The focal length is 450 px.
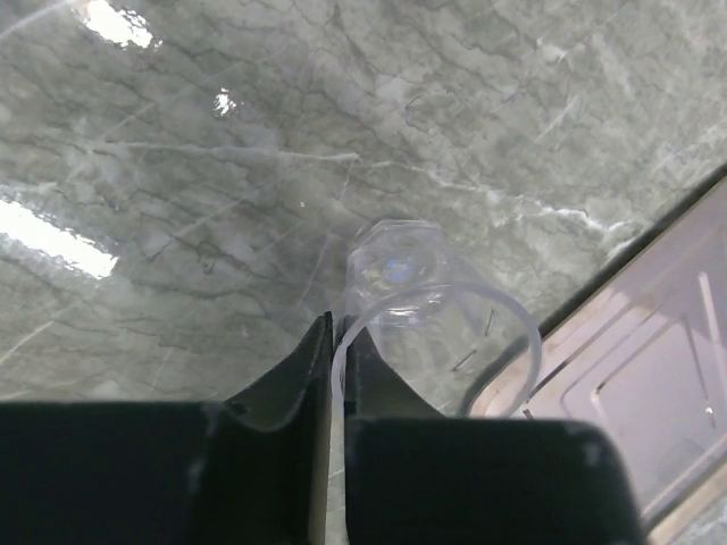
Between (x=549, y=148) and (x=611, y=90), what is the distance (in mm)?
42

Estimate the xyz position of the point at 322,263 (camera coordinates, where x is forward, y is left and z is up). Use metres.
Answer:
(0.191, 0.017, 0.005)

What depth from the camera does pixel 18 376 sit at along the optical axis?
0.537 ft

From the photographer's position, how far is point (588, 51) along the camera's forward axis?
0.654ft

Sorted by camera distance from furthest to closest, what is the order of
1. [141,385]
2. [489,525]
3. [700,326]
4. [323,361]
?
[700,326] → [141,385] → [323,361] → [489,525]

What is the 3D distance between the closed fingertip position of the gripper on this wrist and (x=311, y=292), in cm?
4.9

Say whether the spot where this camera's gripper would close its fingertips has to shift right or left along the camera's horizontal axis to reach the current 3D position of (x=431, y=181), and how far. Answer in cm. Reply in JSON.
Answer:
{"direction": "right", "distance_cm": 3.6}

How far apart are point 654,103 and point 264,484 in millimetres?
262

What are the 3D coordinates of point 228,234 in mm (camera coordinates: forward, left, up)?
(172, 51, 16)

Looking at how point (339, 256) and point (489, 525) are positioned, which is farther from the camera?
point (339, 256)

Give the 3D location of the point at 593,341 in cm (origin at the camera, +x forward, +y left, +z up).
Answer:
(27.9, -14.6, -4.2)

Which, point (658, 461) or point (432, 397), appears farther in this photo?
point (658, 461)

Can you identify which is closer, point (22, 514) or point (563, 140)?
point (22, 514)

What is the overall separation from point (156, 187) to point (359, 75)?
0.085 metres

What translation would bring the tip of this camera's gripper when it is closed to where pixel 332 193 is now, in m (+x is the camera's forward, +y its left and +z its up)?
(0.032, 0.006, 0.051)

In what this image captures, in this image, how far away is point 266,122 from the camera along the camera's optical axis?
0.530 ft

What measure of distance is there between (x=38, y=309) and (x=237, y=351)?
0.074 m

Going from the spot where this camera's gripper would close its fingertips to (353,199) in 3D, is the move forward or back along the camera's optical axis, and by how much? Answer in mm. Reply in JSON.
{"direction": "forward", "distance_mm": 36}

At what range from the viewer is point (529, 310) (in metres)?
0.248

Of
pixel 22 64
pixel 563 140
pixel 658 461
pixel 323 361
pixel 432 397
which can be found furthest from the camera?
pixel 658 461

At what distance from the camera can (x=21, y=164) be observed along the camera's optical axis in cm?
14.0

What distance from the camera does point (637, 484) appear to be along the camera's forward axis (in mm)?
374

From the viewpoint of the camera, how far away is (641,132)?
22.9cm

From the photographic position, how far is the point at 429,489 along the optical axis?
0.097ft

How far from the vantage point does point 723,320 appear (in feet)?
1.068

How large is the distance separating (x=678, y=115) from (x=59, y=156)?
0.285 meters

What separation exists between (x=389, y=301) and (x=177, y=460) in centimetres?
17.9
